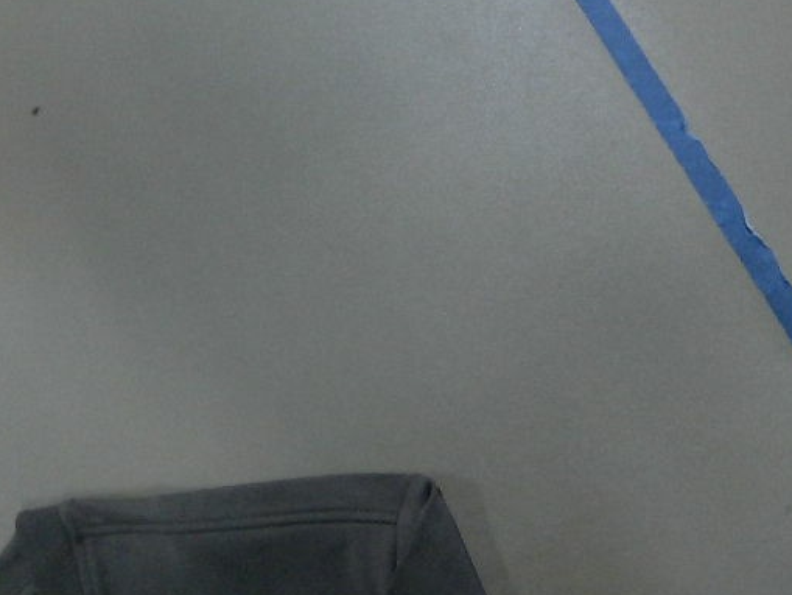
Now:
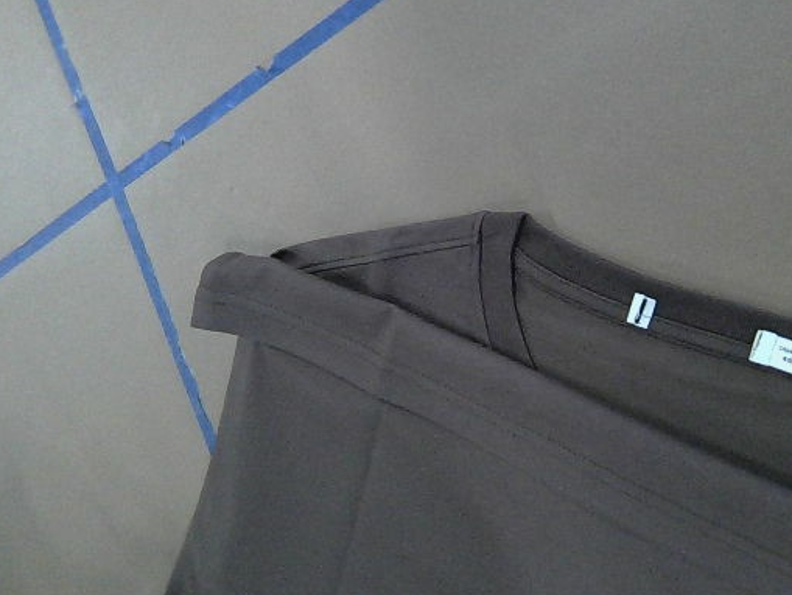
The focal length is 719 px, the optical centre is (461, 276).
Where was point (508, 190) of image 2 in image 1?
out of view
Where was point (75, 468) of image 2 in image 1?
out of view
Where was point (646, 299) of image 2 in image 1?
out of view
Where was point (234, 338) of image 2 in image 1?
out of view
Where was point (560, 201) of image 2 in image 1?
out of view
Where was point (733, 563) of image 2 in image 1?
out of view
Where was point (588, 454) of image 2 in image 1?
out of view
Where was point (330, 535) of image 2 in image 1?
out of view
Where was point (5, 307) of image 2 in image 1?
out of view
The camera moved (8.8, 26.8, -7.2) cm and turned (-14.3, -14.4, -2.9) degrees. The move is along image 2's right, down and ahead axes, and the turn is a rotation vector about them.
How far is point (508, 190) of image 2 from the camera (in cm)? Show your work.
Same point in image 1: out of view, so can't triangulate
Depth ≈ 32.1 cm
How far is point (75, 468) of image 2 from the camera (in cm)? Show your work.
Same point in image 1: out of view, so can't triangulate
Depth ≈ 46.0 cm
